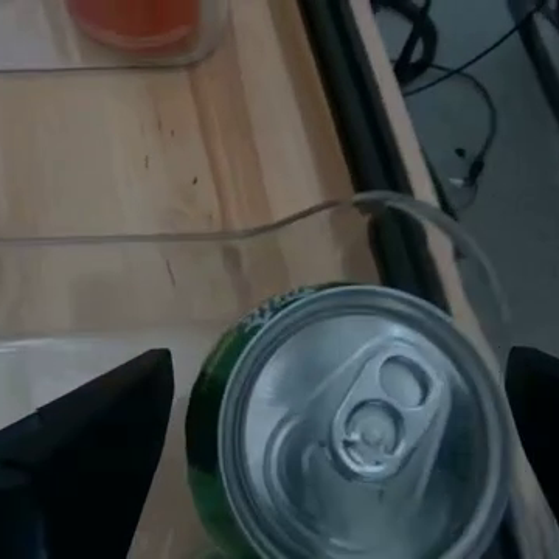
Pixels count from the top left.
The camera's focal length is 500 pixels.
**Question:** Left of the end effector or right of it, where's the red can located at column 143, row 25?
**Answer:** left

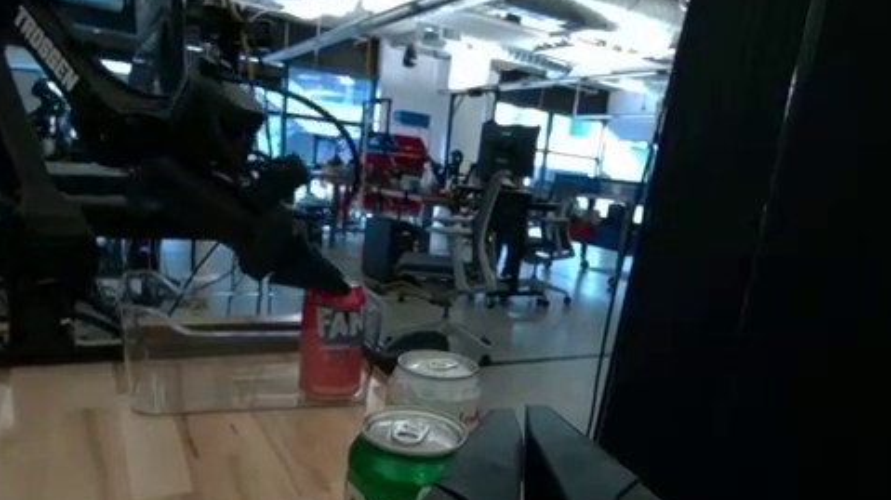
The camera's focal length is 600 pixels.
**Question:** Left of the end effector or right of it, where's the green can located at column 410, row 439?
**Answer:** left

